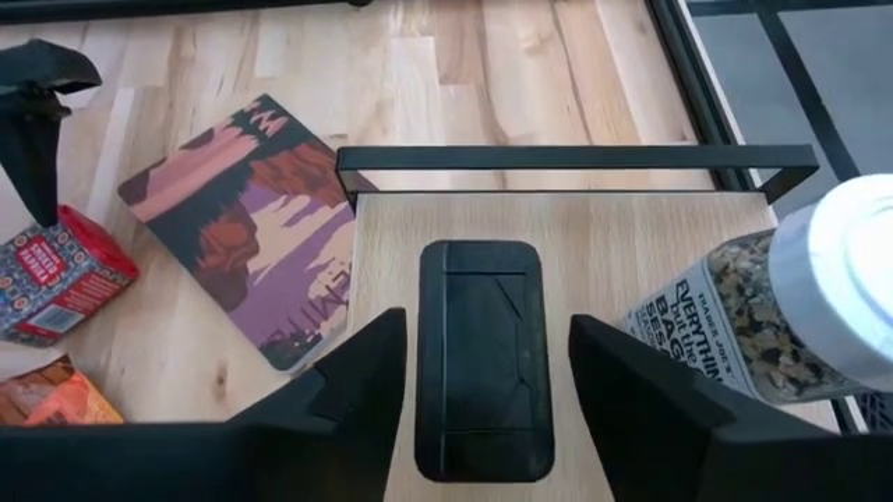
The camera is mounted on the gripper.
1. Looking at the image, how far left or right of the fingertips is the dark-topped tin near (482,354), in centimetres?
Left: 0.3 cm.
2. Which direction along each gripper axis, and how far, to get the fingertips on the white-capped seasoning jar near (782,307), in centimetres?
Right: 6.0 cm; up: 1.2 cm; back: 1.0 cm.
